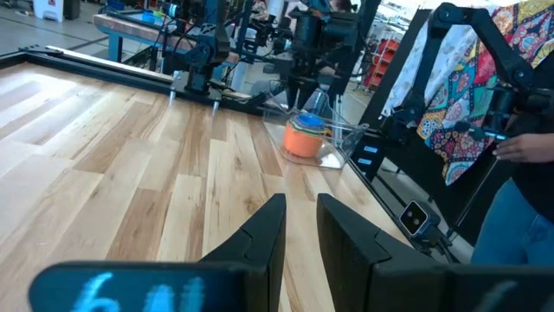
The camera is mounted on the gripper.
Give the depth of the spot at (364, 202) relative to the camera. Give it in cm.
approximately 51.2 centimetres

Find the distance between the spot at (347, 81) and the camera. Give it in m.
approximately 0.752 metres

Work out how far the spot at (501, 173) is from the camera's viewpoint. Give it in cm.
approximately 205.0 centimetres

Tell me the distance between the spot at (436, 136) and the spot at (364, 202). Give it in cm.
approximately 262.4 centimetres

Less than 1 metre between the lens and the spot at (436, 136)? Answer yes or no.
no

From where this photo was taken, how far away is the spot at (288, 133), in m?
approximately 0.578 metres

